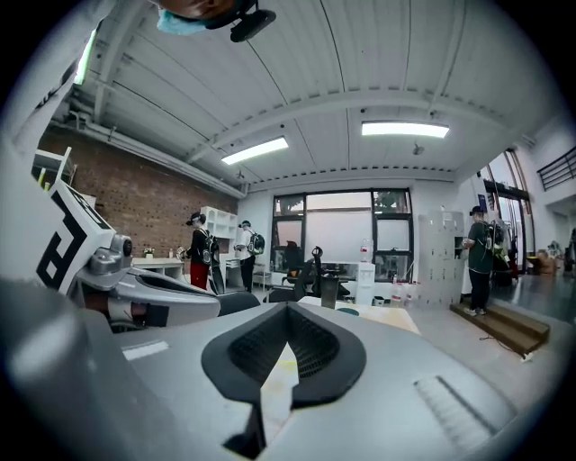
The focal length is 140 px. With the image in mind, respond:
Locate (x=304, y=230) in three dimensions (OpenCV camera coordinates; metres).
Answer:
(0.406, -0.073, 3.390)

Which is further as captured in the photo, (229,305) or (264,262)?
(264,262)

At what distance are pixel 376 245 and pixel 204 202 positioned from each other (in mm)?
4041

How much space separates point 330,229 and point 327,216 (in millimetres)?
325

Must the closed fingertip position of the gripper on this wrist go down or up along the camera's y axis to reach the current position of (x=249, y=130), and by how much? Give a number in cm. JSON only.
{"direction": "up", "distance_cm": 150.2}

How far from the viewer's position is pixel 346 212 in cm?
305.7

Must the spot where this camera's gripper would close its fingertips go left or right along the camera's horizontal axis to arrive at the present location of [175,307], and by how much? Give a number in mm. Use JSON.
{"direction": "left", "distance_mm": 84}

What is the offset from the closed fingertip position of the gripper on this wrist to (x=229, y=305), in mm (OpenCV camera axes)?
(-355, 391, 638)

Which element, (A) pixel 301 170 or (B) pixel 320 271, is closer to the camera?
(B) pixel 320 271

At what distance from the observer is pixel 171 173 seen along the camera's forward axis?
2.073m

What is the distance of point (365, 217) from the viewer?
2.860 metres

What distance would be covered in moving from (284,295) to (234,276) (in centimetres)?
218.7

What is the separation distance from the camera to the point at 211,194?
3036 mm

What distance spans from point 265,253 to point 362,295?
2429 millimetres

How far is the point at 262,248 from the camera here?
9.081 feet

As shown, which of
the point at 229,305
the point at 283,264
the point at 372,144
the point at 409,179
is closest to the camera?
the point at 229,305

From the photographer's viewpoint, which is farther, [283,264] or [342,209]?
[283,264]

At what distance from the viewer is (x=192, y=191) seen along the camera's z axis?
254.3cm

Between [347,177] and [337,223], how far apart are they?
1.080m

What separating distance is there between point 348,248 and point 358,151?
6.696 ft

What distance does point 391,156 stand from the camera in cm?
200.5

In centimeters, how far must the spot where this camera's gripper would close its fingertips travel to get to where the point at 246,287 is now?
300.1

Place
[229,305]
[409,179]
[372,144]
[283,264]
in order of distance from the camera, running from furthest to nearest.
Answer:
1. [283,264]
2. [409,179]
3. [372,144]
4. [229,305]

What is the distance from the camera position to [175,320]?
80 mm

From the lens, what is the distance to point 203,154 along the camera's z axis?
79.58 inches

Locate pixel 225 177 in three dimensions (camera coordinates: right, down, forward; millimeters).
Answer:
(-1664, -1481, 3242)

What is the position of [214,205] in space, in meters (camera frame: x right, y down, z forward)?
(-1.849, -0.705, 3.114)
